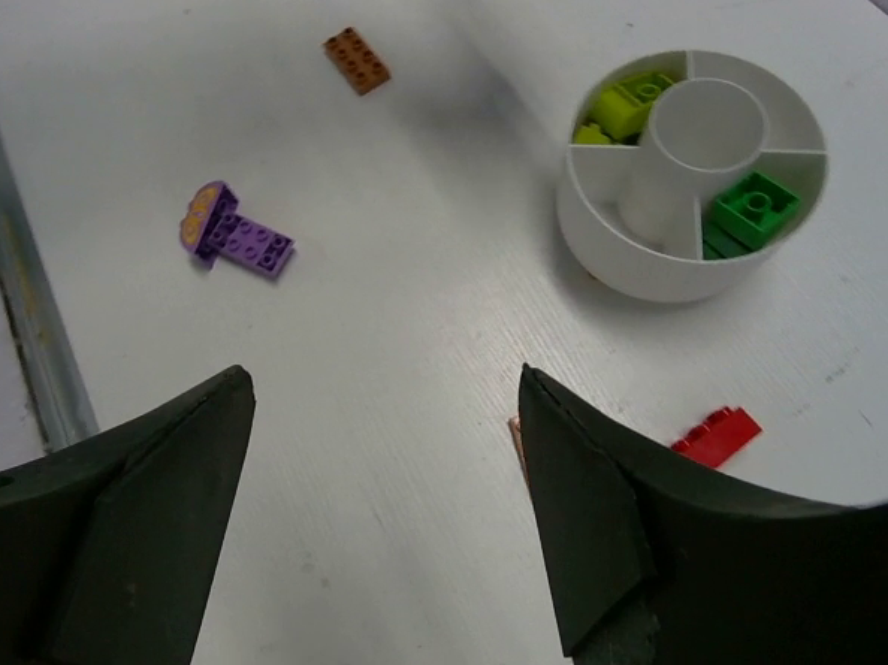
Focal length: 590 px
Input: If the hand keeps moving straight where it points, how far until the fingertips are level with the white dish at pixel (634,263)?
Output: about 16.4cm
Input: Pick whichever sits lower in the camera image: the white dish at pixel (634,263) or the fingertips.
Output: the fingertips
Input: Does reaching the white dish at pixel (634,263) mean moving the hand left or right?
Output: right
